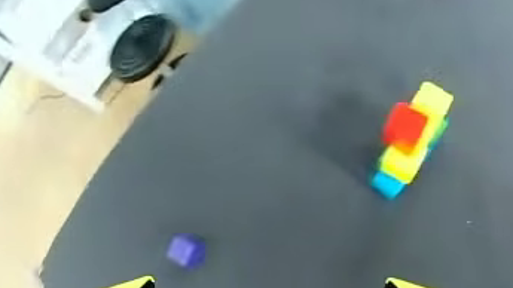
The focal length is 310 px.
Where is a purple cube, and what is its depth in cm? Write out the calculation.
Location: (185, 250)
Endpoints: (168, 244), (205, 256)
Apparent span = √((205 - 168)² + (256 - 244)²) = 39 px
True span ≈ 4.7 cm
Depth = focal length × true span / apparent span = 310 × 4.7 / 39 = 37.4 cm
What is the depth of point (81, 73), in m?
1.288
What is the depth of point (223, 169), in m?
0.397
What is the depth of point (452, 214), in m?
0.307
